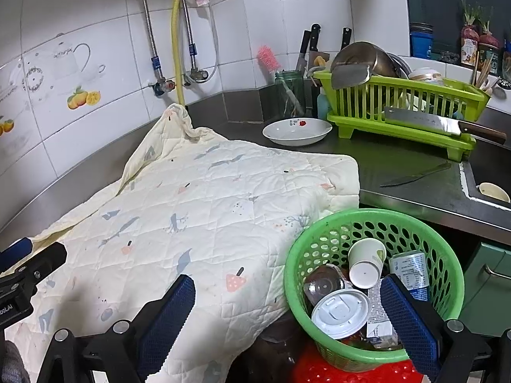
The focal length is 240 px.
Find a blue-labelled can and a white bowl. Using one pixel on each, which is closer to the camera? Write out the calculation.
Blue-labelled can: pixel (410, 269), depth ≈ 34.0 cm
White bowl: pixel (297, 131), depth ≈ 66.4 cm
Depths: 34.0 < 66.4
Closer: blue-labelled can
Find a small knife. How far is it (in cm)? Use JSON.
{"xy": [416, 177], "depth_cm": 43.6}
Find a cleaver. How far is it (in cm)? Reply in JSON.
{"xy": [439, 125], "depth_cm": 43.6}
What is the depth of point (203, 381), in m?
0.223
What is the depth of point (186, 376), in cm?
20.5
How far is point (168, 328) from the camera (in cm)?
8.0
